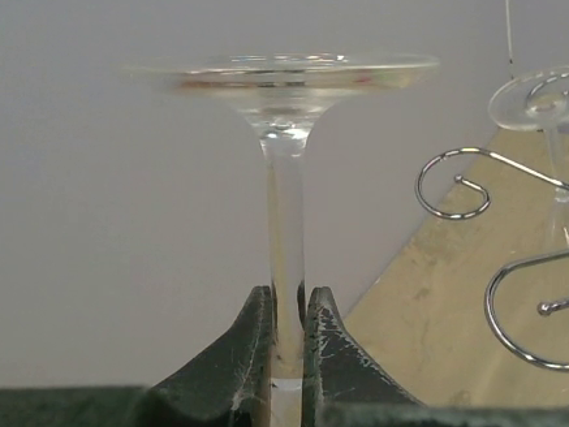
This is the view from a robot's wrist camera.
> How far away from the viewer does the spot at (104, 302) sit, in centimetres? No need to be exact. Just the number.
43
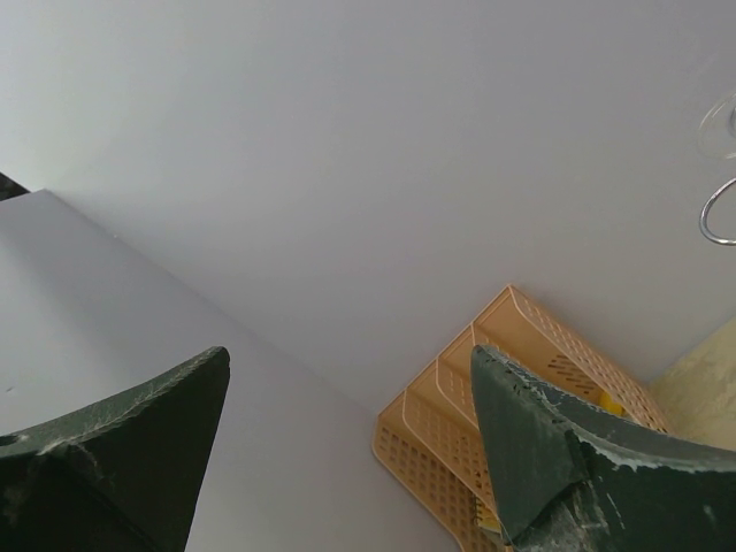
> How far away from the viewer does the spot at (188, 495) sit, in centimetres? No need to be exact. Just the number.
11
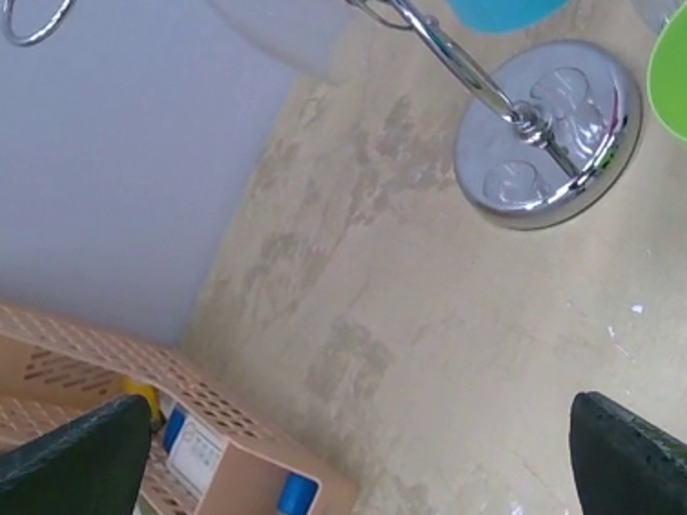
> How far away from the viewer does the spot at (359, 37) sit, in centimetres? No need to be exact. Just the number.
73
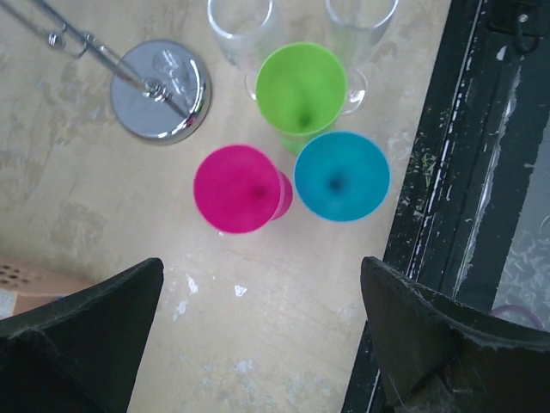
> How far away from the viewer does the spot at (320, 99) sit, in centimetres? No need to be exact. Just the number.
36
